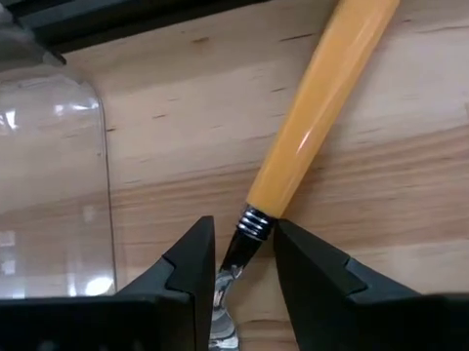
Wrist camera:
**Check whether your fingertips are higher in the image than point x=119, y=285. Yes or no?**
yes

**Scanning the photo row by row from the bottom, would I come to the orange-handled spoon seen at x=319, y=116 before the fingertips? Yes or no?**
no

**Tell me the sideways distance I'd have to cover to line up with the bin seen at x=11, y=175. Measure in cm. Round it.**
left by 11 cm

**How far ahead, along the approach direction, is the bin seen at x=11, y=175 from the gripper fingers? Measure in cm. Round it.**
4 cm

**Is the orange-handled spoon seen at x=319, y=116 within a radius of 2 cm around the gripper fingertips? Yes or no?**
no

